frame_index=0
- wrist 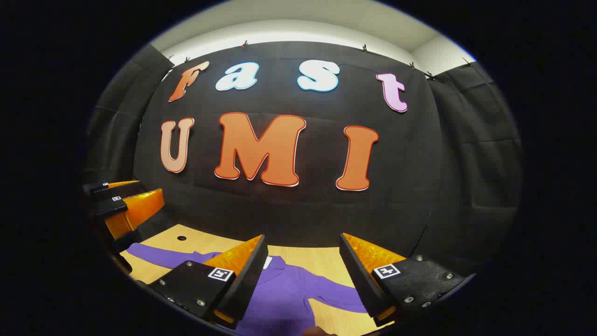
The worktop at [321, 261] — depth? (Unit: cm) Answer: Approximately 56.7 centimetres.
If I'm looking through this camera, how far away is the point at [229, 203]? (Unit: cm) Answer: Approximately 61.2 centimetres.
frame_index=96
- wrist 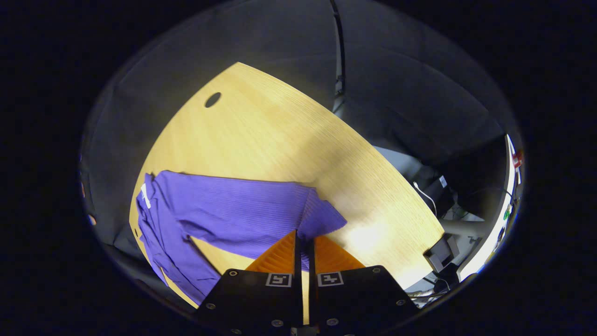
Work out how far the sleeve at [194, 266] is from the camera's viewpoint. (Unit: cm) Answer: Approximately 19.5 centimetres.
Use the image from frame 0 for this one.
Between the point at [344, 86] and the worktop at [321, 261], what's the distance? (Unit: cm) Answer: Approximately 86.5 centimetres.
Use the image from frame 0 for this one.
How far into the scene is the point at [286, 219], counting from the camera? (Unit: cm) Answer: Approximately 64.2 centimetres.
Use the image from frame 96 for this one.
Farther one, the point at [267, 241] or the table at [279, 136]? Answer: The table at [279, 136].
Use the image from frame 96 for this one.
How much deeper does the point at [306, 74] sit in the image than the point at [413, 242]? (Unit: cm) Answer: Approximately 34.5 centimetres.
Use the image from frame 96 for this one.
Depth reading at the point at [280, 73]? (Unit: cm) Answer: Approximately 45.0 centimetres.
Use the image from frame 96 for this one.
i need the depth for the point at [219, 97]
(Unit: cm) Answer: Approximately 28.4 centimetres.
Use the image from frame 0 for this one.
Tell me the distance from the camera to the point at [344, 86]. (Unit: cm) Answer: Approximately 50.6 centimetres.
